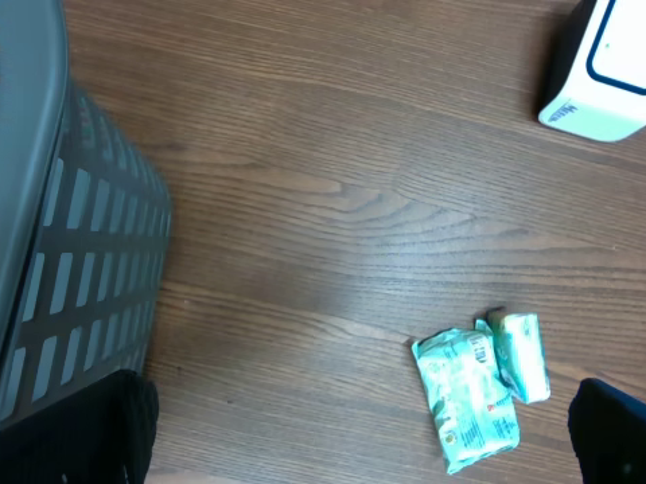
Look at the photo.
Q: If the wrist rolled 180 degrees so the camera is upside down, would the packets at <473, 401> show up to the right or left of the scanner?
A: right
Q: If you reflected this image in a mirror held along its bottom edge, would the reflection show the scanner to the right or left of the packets at <473, 401>?
A: right
Q: Would a person facing the camera need to reach to their left to get the grey slatted basket at <19, 202>?
A: no
Q: If the two vertical halves of the frame changed places, would the part of the grey slatted basket at <19, 202> be found to the right of the centre line?
A: yes
Q: If the photo were rotated 90 degrees clockwise, which would be further right: the packets at <473, 401> or the scanner?
A: the scanner
